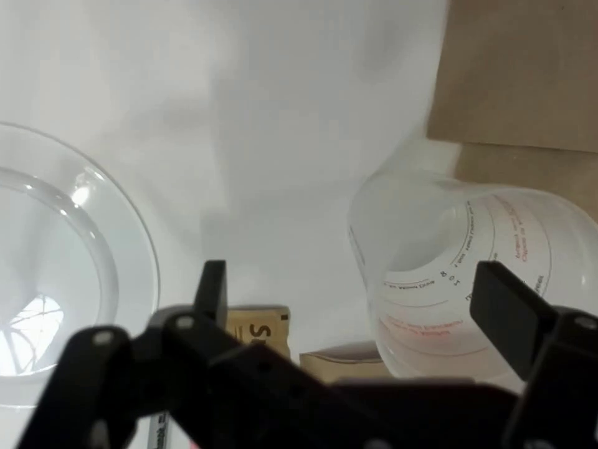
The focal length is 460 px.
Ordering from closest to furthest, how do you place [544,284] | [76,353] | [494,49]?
[76,353] → [544,284] → [494,49]

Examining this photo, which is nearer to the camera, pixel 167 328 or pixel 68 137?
pixel 167 328

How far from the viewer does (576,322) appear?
0.397 ft

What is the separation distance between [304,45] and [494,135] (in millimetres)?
121

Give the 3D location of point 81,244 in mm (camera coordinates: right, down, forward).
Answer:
(-127, 12, 258)

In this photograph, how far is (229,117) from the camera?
254 mm

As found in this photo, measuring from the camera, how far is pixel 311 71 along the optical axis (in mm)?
254

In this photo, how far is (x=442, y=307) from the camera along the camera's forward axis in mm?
286

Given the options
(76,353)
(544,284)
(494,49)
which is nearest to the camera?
(76,353)

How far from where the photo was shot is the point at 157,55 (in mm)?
241

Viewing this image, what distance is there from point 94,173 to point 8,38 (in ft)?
0.264

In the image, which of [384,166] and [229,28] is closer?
[229,28]

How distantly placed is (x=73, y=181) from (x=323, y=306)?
0.168m

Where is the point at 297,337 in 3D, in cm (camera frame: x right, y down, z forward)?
(-0.1, 7.4, 29.8)

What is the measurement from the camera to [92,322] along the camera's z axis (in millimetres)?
270

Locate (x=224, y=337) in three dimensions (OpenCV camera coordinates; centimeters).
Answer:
(-1.8, 2.7, 10.8)

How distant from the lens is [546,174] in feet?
0.938

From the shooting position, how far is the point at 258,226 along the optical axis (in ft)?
0.897

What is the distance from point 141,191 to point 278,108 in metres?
0.092

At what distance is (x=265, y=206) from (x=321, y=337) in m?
0.096

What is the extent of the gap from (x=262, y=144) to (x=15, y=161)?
13.8 centimetres

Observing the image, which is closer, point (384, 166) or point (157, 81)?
point (157, 81)

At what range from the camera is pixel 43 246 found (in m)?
0.255
